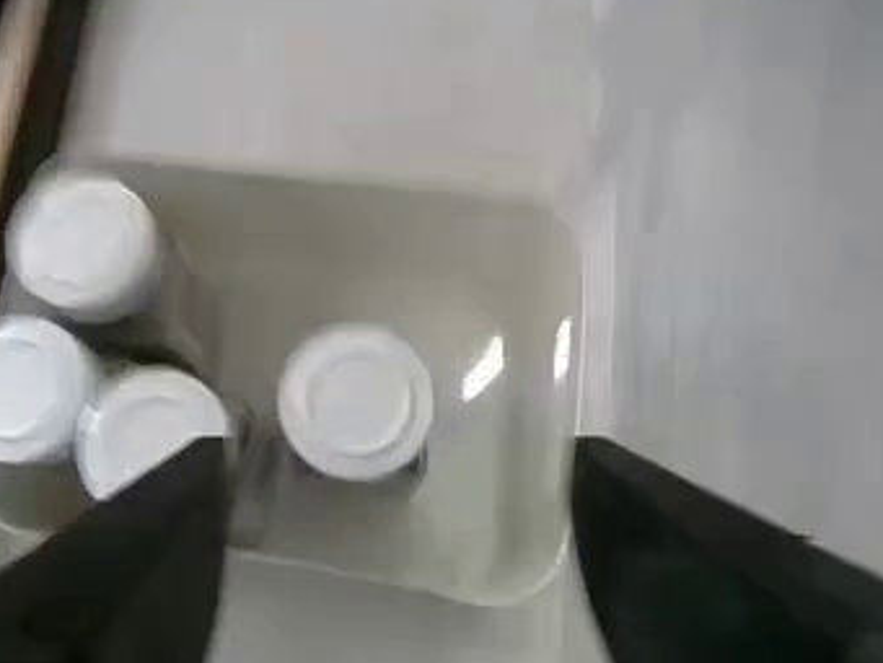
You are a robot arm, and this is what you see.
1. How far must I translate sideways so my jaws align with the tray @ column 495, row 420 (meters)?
Should be 0.055 metres right.
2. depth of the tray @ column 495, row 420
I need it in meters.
Estimated at 0.336 metres.
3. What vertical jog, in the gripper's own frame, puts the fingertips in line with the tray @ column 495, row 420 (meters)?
You'd move 0.092 metres down.
